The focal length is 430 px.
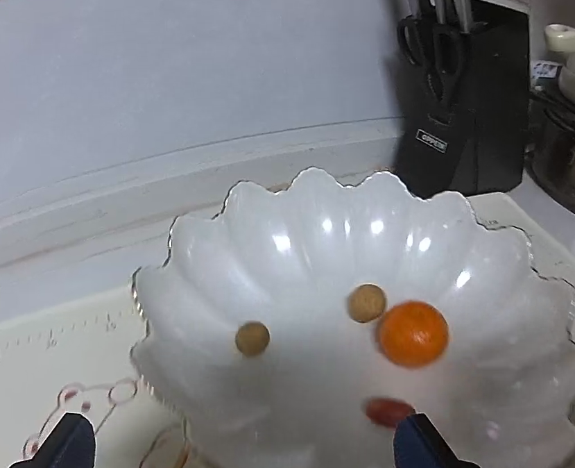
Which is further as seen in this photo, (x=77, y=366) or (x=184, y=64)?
(x=184, y=64)

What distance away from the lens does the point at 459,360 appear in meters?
0.28

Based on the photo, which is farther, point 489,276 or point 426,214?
point 426,214

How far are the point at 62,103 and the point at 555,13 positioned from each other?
690 millimetres

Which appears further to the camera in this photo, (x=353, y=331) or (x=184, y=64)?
(x=184, y=64)

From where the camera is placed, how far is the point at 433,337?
0.835 ft

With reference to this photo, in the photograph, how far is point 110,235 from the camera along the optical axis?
392mm

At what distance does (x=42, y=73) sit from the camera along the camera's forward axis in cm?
30.3

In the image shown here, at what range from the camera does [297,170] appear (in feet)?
1.53

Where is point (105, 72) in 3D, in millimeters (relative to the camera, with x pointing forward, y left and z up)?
(332, 153, 147)

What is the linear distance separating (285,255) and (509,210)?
0.992 ft

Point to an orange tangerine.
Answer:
(414, 334)

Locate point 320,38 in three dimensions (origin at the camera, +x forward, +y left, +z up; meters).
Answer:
(0.410, -0.037, 0.204)

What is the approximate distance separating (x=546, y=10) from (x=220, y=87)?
53.1cm

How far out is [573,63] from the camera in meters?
0.45

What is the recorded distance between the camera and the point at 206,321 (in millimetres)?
276

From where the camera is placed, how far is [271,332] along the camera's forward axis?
0.29 metres

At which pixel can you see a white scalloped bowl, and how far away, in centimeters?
(492, 276), 30.6 centimeters

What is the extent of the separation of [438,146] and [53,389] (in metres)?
0.42

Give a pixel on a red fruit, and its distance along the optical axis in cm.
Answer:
[388, 412], 22.8 cm
